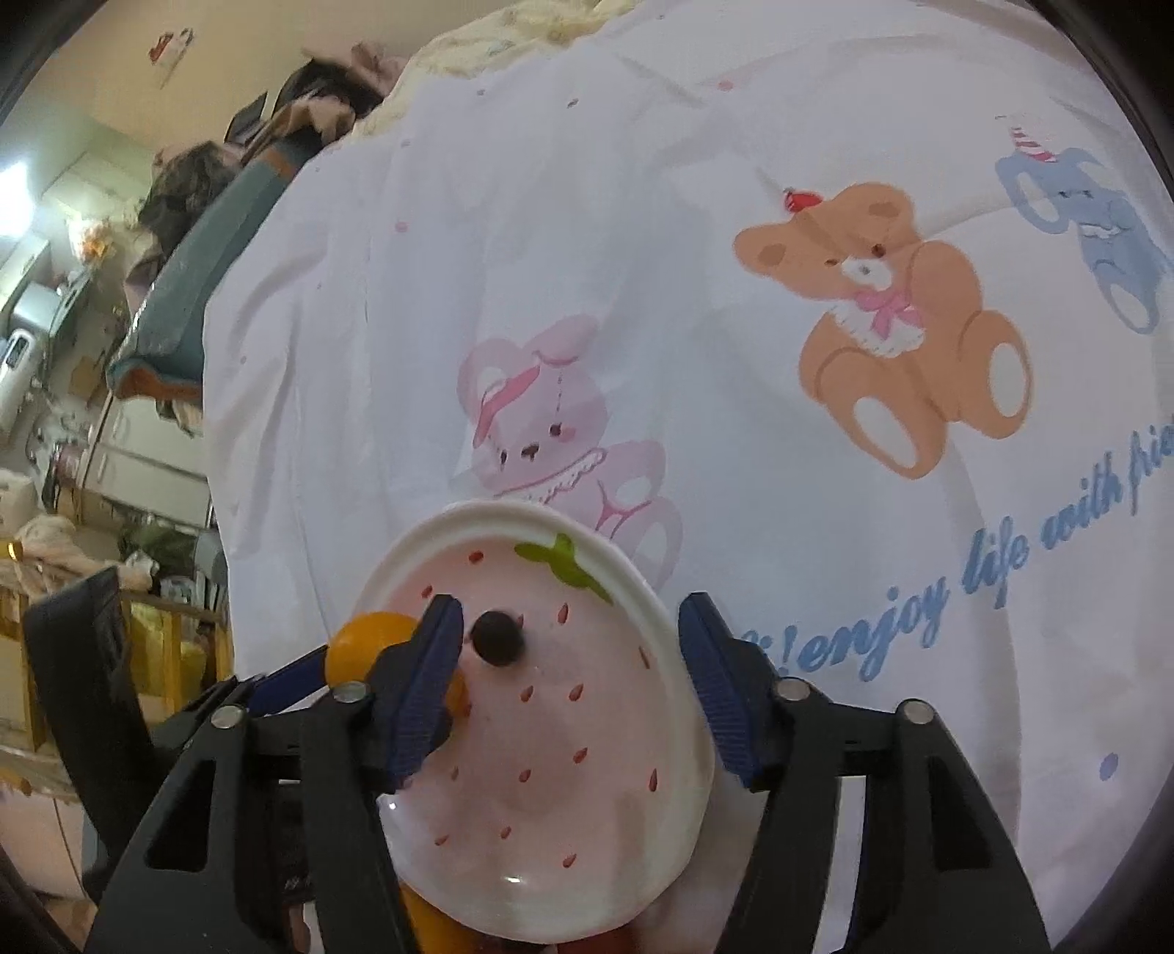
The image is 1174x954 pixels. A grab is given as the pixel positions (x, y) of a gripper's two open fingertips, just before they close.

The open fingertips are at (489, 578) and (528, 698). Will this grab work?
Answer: Yes

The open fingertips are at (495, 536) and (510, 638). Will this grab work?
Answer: No

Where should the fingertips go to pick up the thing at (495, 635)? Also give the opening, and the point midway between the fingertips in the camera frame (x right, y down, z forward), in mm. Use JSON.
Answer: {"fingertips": [[502, 585], [508, 690]], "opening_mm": 46, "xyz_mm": [-28, 64, 186]}

